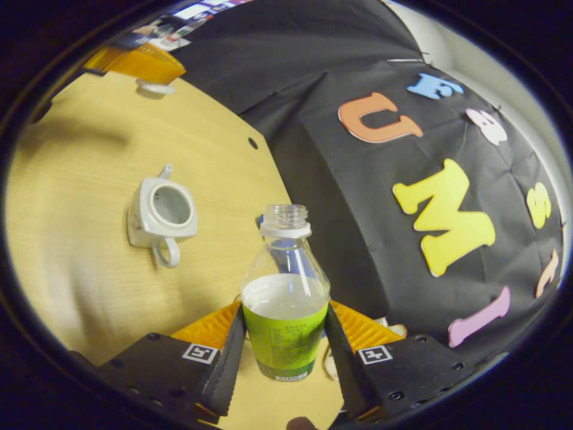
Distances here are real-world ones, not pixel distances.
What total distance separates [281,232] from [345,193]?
0.575m

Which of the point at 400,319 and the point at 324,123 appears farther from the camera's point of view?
the point at 324,123

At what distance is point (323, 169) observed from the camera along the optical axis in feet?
2.278

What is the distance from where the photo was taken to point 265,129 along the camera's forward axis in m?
0.913

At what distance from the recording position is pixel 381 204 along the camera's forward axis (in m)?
0.572

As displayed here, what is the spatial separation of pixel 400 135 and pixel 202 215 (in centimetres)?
75.1

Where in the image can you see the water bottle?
[285, 286]

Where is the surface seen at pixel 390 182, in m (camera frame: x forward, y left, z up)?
(0.577, -0.352, 0.128)

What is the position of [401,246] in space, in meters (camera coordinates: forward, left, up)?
(0.510, -0.358, -0.108)

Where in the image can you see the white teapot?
(162, 215)

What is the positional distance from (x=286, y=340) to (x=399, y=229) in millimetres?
560

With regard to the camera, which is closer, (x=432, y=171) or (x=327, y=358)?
(x=327, y=358)

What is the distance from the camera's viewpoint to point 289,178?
757mm

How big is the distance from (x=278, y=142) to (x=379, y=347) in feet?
2.978

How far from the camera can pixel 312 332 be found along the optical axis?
101mm

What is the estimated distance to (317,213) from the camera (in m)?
0.666

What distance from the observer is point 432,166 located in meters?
0.521

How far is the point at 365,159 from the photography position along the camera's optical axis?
63.3 centimetres

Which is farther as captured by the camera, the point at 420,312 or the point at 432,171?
the point at 432,171
